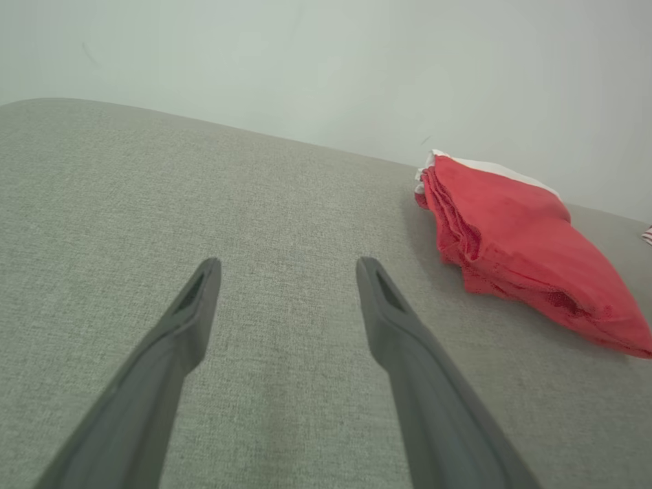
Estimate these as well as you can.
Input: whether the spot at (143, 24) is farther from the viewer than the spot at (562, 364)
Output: yep
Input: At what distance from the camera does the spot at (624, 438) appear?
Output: Approximately 8.1in.
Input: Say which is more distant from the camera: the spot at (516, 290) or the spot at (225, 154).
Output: The spot at (225, 154) is deeper.
